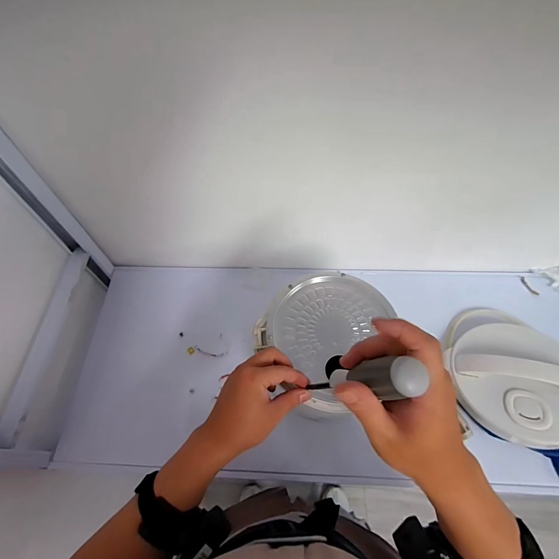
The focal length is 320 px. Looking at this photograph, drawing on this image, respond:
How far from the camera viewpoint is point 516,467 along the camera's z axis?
0.60 metres

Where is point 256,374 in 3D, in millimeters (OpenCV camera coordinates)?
(-28, 107, 375)

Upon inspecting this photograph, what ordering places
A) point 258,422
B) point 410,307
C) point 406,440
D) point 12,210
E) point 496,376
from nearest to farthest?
1. point 406,440
2. point 258,422
3. point 12,210
4. point 496,376
5. point 410,307

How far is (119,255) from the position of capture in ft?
2.25

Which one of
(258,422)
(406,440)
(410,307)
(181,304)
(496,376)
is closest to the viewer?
(406,440)

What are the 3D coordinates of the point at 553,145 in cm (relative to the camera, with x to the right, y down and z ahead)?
(45.2, -22.6, 54.8)

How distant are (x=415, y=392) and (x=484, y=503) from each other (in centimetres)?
14.3

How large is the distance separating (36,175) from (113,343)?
0.35 m

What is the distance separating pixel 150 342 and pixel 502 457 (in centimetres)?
69.8

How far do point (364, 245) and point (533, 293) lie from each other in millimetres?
376

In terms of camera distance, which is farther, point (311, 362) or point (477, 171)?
point (477, 171)

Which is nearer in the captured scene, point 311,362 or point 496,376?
point 311,362

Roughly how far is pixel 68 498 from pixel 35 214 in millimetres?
487

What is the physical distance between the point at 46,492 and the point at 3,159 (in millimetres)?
547

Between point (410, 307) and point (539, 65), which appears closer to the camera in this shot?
point (539, 65)

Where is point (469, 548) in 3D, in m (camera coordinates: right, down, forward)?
(0.151, 0.215, 0.281)

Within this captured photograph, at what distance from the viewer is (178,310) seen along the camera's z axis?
2.252 ft

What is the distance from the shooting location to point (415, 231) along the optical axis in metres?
0.73

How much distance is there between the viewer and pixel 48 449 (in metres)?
0.57

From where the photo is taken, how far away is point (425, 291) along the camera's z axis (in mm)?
777

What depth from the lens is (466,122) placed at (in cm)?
58.2

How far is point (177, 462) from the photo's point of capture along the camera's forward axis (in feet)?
1.21

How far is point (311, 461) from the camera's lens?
60.6cm
